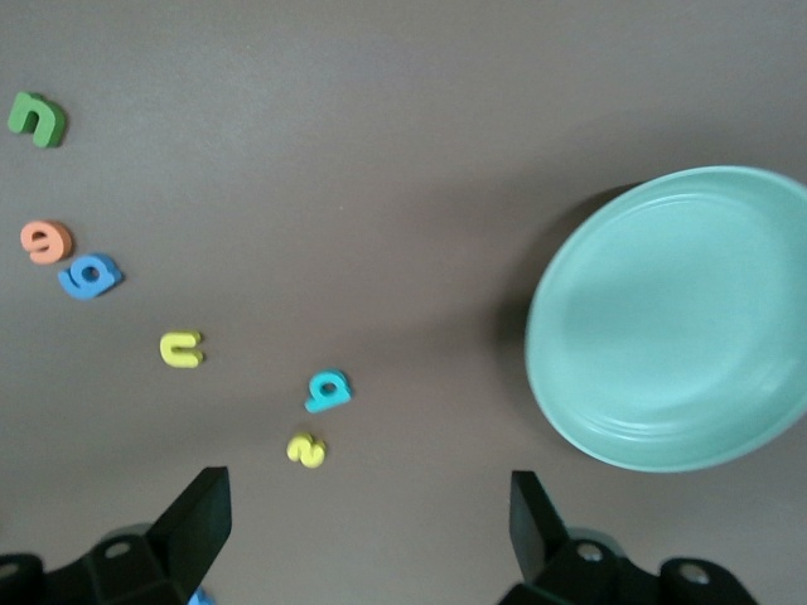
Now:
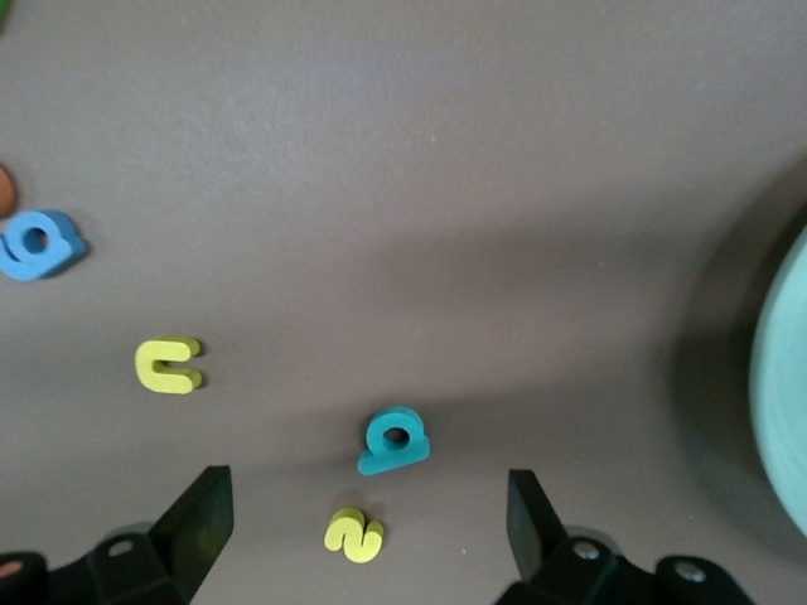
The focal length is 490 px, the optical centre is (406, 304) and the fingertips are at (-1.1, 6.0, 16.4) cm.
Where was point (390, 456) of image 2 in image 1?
[326, 400]
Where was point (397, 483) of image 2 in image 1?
[332, 416]
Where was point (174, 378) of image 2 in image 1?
[186, 358]
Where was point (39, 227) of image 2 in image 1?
[92, 266]
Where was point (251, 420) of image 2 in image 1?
[236, 381]
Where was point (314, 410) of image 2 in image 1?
[276, 372]
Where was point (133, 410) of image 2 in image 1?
[159, 379]
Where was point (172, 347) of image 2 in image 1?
[183, 338]
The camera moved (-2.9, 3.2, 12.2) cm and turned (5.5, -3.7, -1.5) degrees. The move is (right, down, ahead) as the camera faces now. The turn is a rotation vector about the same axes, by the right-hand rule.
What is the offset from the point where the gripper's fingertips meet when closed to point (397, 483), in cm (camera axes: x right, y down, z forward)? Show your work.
Same point in image 1: (332, 416)
Lens distortion: small
With the camera's turn undone = (332, 416) rotated by (-5.5, 3.7, 1.5) degrees = (359, 464)
Shift in x = 359 − 397 = -38 px
Pixels from centre = 359 − 406 = -47 px
Depth = (focal length × move right − pixels from centre × move ahead) ÷ shift = (490 × (-2.9) − (-47) × 12.2) ÷ (-38) = (-1421 − (-573.4)) ÷ (-38) = -847.6 ÷ (-38) = 22.3 cm
Right of the camera = (x − centre x) × depth ÷ focal length = (397 − 406) × 22.3 ÷ 490 = -0.4 cm
Down from the camera = (y − centre y) × depth ÷ focal length = (483 − 304) × 22.3 ÷ 490 = 8.1 cm
Offset = (right, down, depth) − fingertips = (-0.4, 8.1, 22.3) − (-1.1, 6.0, 16.4) = (0.7, 2.1, 5.9) cm
Between the fingers? no
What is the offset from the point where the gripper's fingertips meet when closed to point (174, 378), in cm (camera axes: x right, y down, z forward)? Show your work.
Same point in image 1: (186, 358)
Lens distortion: small
With the camera's turn undone = (186, 358) rotated by (-5.5, 3.7, 1.5) degrees = (218, 399)
Shift in x = 218 − 174 = 44 px
Pixels from centre = 218 − 406 = -188 px
Depth = (focal length × move right − pixels from centre × move ahead) ÷ shift = (490 × (-2.9) − (-188) × 12.2) ÷ 44 = (-1421 − (-2293.6)) ÷ 44 = 872.6 ÷ 44 = 19.8 cm
Right of the camera = (x − centre x) × depth ÷ focal length = (174 − 406) × 19.8 ÷ 490 = -9.4 cm
Down from the camera = (y − centre y) × depth ÷ focal length = (378 − 304) × 19.8 ÷ 490 = 3.0 cm
Offset = (right, down, depth) − fingertips = (-9.4, 3.0, 19.8) − (-1.1, 6.0, 16.4) = (-8.3, -3.0, 3.4) cm
Between the fingers? no
